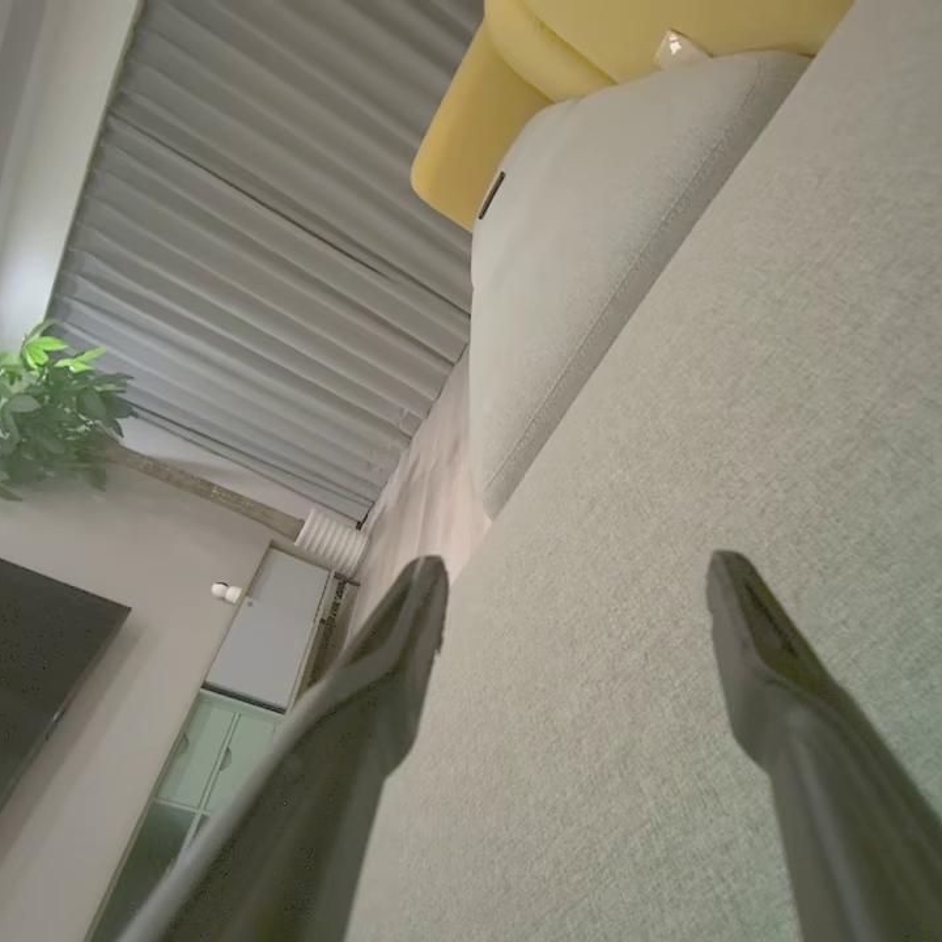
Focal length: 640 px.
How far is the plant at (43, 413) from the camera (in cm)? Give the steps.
Actual span ≈ 75.2 cm
Opposite edges: (32, 329), (53, 480)
Apparent span = √((53 - 32)² + (480 - 329)²) = 152 px
Distance = focal length · actual span / apparent span = 640 · 75.2 / 152 = 316.6 cm
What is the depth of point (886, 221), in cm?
22.3
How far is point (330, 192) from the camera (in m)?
3.451
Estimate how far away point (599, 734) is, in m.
0.237
